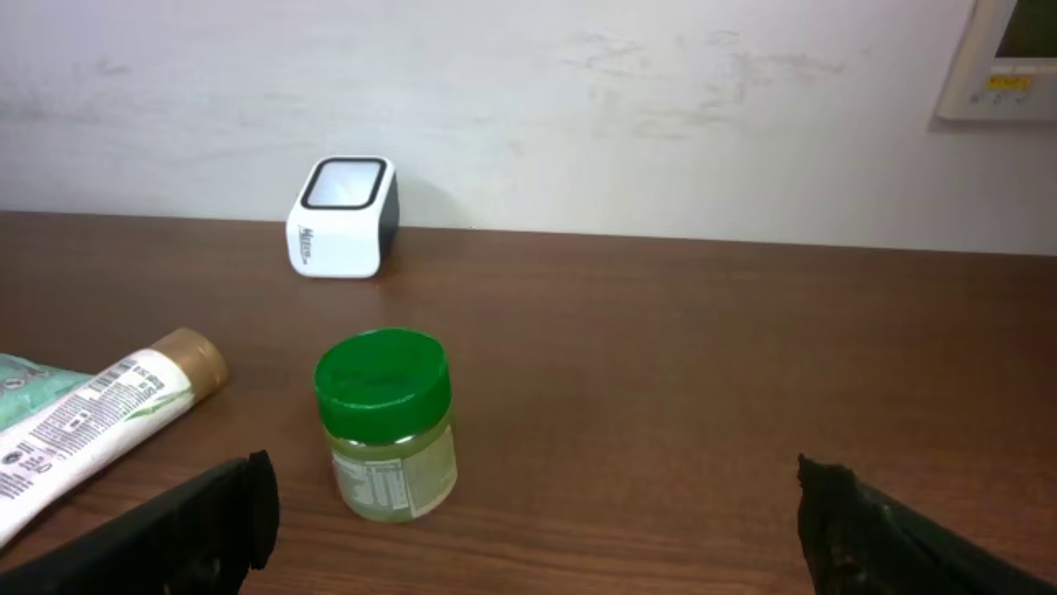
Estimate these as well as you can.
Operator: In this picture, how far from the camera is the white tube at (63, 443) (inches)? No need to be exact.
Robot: 11 inches
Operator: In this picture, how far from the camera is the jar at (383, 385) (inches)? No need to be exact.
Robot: 10 inches
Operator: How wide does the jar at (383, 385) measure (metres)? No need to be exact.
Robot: 0.06 metres
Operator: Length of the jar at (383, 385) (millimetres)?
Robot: 101 millimetres
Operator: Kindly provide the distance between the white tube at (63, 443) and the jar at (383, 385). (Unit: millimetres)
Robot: 192 millimetres
